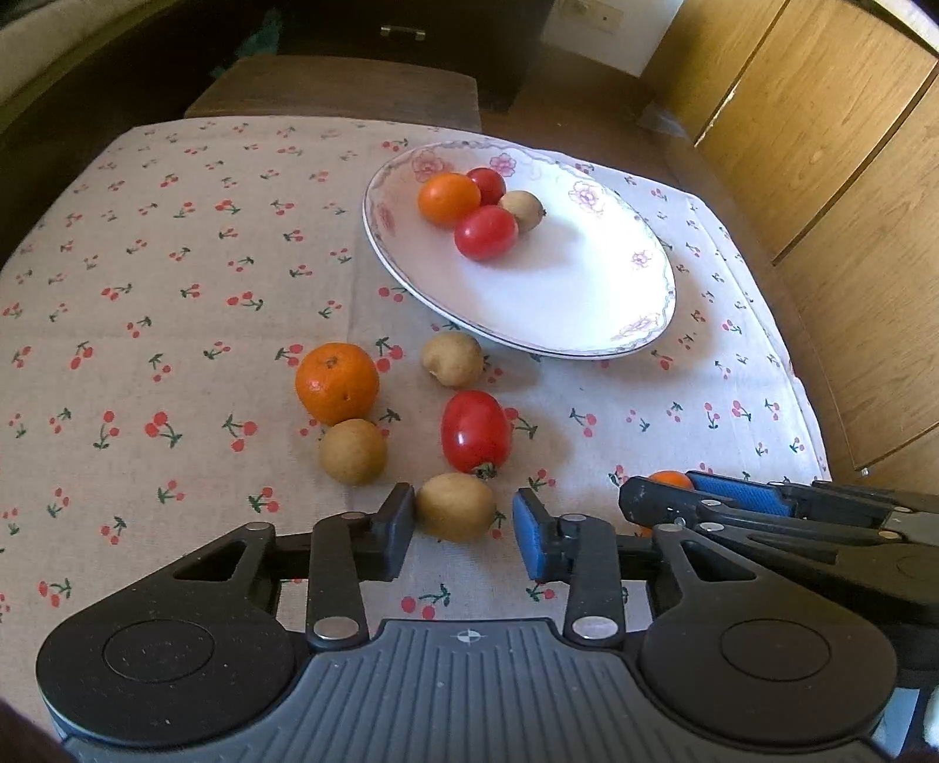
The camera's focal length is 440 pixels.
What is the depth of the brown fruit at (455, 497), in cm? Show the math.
True size ≈ 2.5 cm
Opposite edges: (453, 472), (459, 543)
Size in the image = √((459 - 453)² + (543 - 472)²) = 71 px
Distance = focal length · true size / size in the image = 440 · 2.5 / 71 = 15.5 cm
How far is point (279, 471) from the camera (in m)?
0.166
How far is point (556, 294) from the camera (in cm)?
24.8
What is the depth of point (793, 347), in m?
0.638
